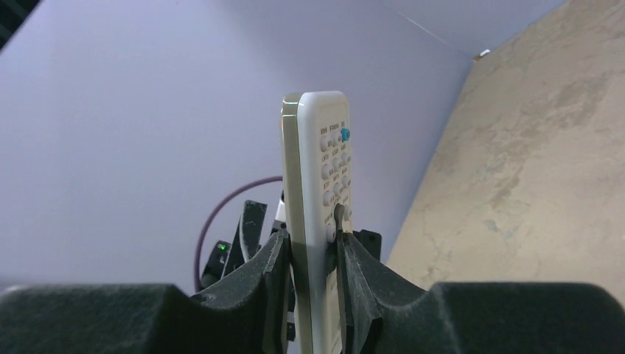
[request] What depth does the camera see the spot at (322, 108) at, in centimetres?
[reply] About 12.2cm.
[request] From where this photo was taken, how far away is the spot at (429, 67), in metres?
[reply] About 0.838m.
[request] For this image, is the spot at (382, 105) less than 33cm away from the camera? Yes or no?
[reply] No.
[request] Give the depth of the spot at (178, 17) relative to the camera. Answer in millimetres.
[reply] About 724mm.
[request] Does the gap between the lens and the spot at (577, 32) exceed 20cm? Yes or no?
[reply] Yes.
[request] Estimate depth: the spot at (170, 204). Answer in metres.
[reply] About 0.681m.
